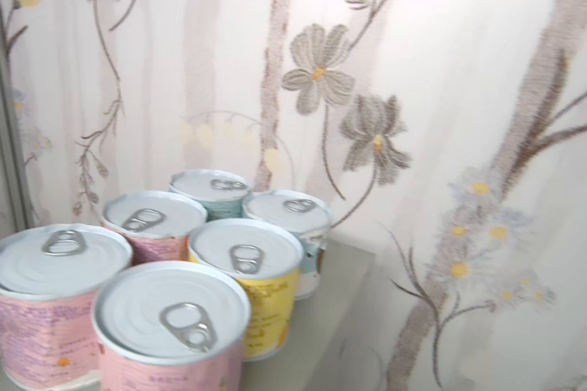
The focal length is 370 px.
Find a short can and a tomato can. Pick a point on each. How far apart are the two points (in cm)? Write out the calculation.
Short can: pixel (241, 245), depth: about 24.1 cm
Tomato can: pixel (154, 218), depth: about 25.9 cm
Offset across the image: about 6.4 cm
Depth offset = 25.9 - 24.1 = 1.8 cm
Distance = sqrt(offset across the image^2 + depth offset^2) = sqrt(6.4^2 + 1.8^2) = 6.6 cm
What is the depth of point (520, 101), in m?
0.381
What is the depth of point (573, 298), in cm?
41.8
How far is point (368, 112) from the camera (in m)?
0.452
